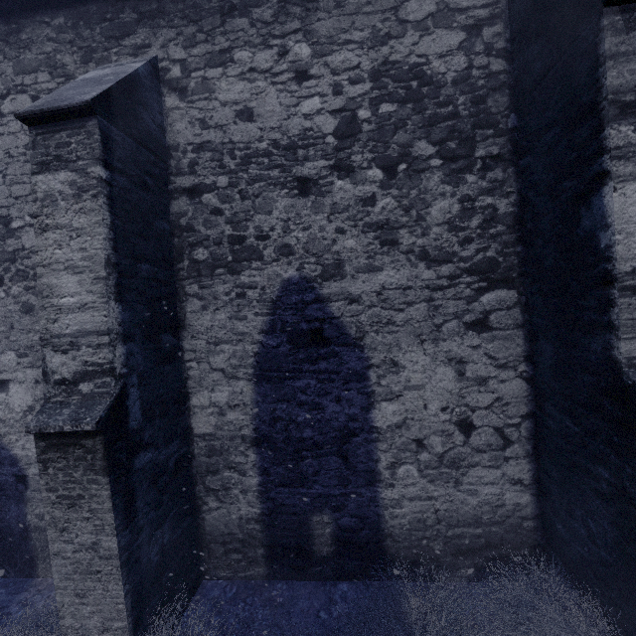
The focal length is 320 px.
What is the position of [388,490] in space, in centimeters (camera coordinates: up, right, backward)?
(-184, 75, -339)

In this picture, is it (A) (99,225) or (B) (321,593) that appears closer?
(A) (99,225)

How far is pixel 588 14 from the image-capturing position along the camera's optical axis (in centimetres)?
214

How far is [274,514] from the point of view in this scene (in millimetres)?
3539

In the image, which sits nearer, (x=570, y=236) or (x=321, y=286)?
(x=570, y=236)

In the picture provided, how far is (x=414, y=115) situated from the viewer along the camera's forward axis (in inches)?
127

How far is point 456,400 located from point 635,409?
4.62 ft

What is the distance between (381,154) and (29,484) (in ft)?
18.4

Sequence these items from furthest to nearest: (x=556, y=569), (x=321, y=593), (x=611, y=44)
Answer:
(x=321, y=593)
(x=556, y=569)
(x=611, y=44)

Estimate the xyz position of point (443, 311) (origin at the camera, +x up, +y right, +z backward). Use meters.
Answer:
(0.07, 1.29, -3.26)

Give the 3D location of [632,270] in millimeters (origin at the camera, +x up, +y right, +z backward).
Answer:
(308, 2050, -2072)

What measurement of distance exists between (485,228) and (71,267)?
3.77 meters

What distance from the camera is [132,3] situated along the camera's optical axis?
11.5 feet

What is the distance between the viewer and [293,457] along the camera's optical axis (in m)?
3.49

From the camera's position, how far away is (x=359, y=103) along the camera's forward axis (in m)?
3.28

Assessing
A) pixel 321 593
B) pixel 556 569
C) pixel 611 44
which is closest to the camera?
pixel 611 44

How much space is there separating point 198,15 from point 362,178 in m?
2.53

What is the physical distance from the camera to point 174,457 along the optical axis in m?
3.32

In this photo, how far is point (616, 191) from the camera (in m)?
2.07

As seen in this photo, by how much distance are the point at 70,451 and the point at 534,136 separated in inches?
187

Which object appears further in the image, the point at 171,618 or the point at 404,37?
the point at 404,37

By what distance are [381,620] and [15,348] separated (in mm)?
4823

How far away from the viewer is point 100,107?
2594 mm
